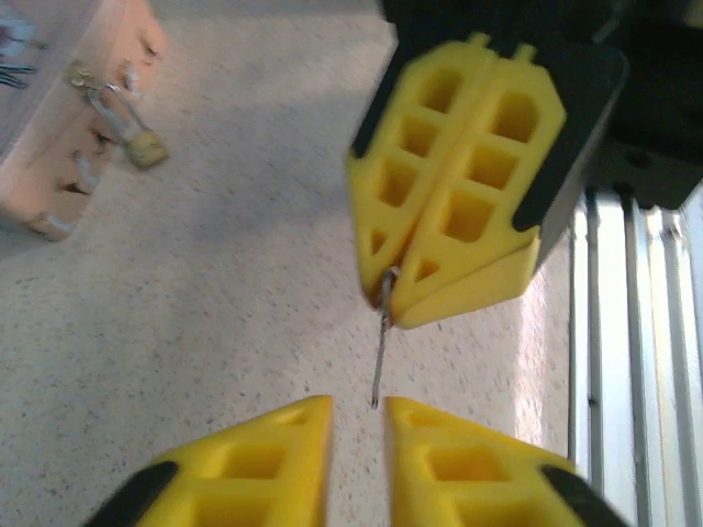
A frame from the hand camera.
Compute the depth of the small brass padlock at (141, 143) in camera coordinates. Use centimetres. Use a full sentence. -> The camera is separated from the small brass padlock at (141, 143) by 37.3cm.
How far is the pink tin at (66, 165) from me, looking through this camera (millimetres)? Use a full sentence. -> The distance from the camera to the pink tin at (66, 165) is 346mm.
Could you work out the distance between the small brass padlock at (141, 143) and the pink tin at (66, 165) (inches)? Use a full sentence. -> The small brass padlock at (141, 143) and the pink tin at (66, 165) are 2.4in apart.
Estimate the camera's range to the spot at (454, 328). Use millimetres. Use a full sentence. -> The spot at (454, 328) has a depth from the camera of 327mm.
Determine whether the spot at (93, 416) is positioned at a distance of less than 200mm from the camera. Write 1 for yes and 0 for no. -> 0
